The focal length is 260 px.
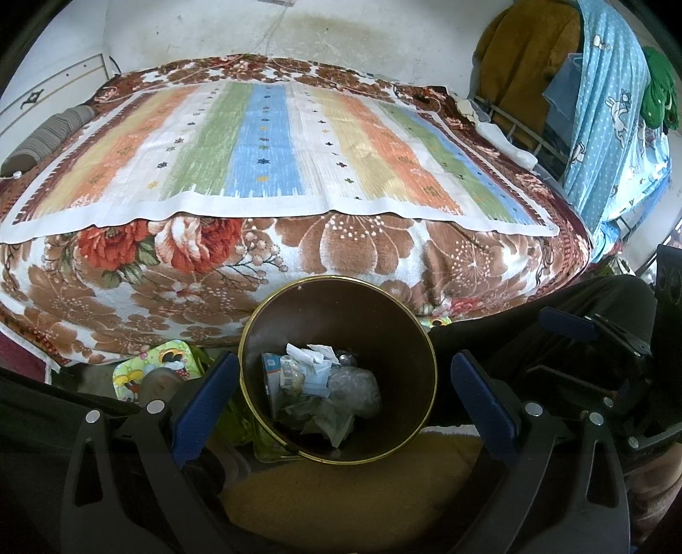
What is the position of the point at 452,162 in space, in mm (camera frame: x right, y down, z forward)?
(315, -349, 662)

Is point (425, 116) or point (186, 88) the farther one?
point (425, 116)

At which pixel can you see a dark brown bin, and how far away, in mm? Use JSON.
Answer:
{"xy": [299, 315], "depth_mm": 402}

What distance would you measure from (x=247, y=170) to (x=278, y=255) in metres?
0.178

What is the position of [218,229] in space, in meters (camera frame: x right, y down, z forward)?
(-0.159, -0.065, 0.298)

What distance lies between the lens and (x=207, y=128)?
0.459 m

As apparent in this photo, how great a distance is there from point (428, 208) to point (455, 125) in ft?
3.216

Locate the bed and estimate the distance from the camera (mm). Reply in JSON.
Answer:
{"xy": [273, 141], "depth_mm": 468}

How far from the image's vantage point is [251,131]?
1.586ft

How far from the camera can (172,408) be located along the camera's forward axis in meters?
0.065

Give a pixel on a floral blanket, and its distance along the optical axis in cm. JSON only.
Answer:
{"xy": [362, 256], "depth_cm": 36.9}

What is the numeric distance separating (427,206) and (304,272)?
0.810 feet

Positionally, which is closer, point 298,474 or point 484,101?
point 298,474

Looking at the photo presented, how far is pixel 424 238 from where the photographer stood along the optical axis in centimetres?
39.5

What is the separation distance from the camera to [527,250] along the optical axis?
49.8cm

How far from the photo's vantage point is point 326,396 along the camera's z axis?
16.07 inches

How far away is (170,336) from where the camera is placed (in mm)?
445

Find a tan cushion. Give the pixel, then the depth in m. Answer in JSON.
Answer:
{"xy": [350, 494], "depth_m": 0.220}

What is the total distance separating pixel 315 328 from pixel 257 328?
142mm

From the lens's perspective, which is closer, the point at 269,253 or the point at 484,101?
the point at 269,253

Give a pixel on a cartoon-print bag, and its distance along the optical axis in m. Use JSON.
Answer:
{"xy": [141, 375], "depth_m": 0.409}

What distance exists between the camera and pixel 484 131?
3.401ft
